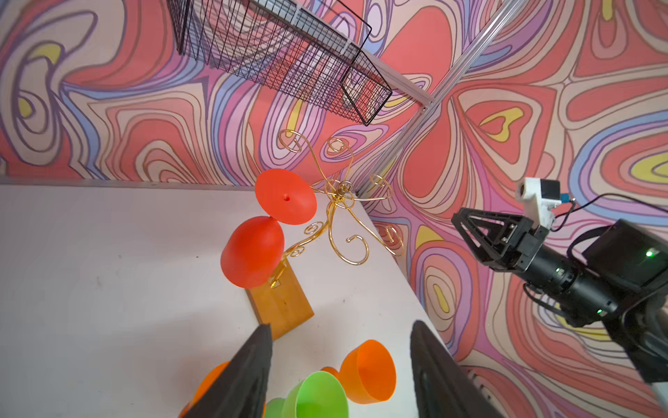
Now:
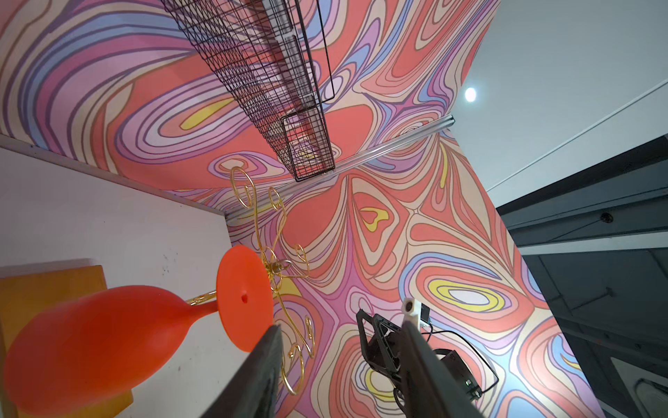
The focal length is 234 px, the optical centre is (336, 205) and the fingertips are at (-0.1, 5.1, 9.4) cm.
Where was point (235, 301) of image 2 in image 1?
[276, 201]
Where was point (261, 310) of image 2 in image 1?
[305, 205]
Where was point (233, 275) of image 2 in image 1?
[274, 184]
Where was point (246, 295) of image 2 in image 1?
[287, 196]
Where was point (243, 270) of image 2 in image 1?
[283, 182]
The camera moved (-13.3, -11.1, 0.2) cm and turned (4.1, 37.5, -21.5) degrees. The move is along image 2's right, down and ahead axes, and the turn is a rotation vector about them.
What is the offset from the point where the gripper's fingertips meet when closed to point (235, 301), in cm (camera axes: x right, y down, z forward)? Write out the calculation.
In image 1: (276, 201)
Lens distortion: small
Corrected for the turn = (276, 201) rotated by (-4.1, -37.5, 21.5) degrees = (51, 147)
Disparity in x = 51 − 235 = -184 px
Pixels from centre = 51 − 336 = -285 px
Depth = (focal length × move right − pixels from centre × move ahead) ÷ disparity = (234 × (-13.3) − (-285) × 0.2) ÷ (-184) = (-3112.2 − (-57)) ÷ (-184) = -3055.2 ÷ (-184) = 16.6 cm
Right of the camera ≈ -7.2 cm
Down from the camera ≈ 6.4 cm
Offset = (right, down, depth) − fingertips = (-7.2, 6.4, 16.6) − (-0.1, 5.1, 9.4) = (-7.1, 1.3, 7.2) cm
Between the fingers? no
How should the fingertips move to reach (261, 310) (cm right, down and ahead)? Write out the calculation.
In image 1: (305, 205)
Lens distortion: small
Corrected for the turn = (305, 205) rotated by (-4.1, -37.5, 21.5) degrees = (106, 172)
Disparity in x = 106 − 261 = -155 px
Pixels from centre = 106 − 336 = -230 px
Depth = (focal length × move right − pixels from centre × move ahead) ÷ disparity = (234 × (-13.3) − (-230) × 0.2) ÷ (-155) = (-3112.2 − (-46)) ÷ (-155) = -3066.2 ÷ (-155) = 19.8 cm
Right of the camera ≈ -6.3 cm
Down from the camera ≈ 8.3 cm
Offset = (right, down, depth) − fingertips = (-6.3, 8.3, 19.8) − (-0.1, 5.1, 9.4) = (-6.2, 3.2, 10.4) cm
Between the fingers? no
